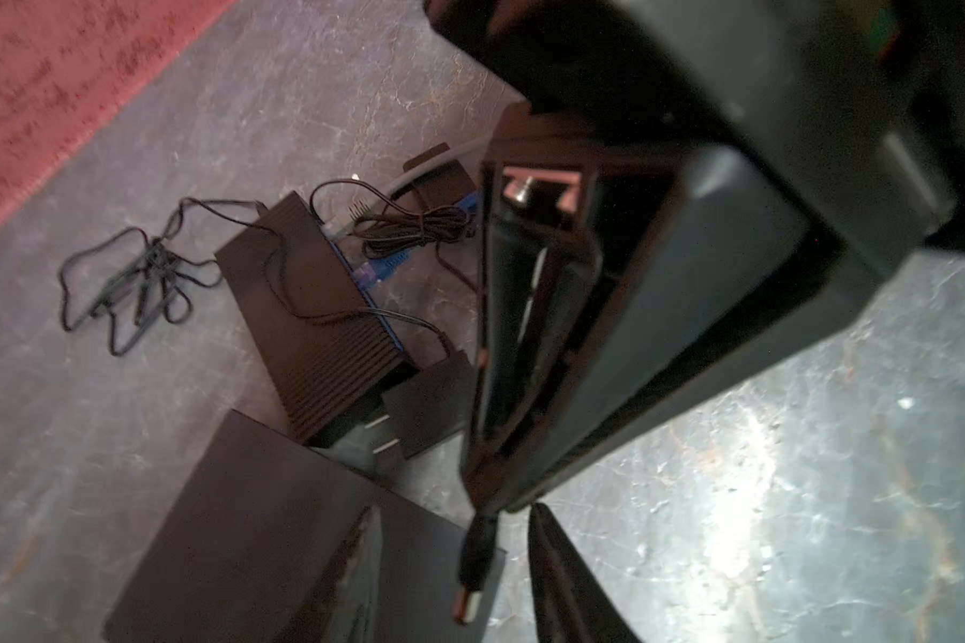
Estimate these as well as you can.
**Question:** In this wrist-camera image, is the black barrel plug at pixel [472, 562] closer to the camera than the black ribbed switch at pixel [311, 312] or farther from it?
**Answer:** Closer.

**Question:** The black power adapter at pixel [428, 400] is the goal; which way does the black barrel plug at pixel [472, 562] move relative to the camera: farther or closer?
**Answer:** Farther.

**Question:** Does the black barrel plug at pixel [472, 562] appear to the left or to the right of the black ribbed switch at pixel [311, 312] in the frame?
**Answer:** Right.

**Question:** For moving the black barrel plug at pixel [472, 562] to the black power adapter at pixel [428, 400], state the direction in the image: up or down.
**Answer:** Up.

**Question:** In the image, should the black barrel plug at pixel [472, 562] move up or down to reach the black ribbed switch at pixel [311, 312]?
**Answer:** Up.

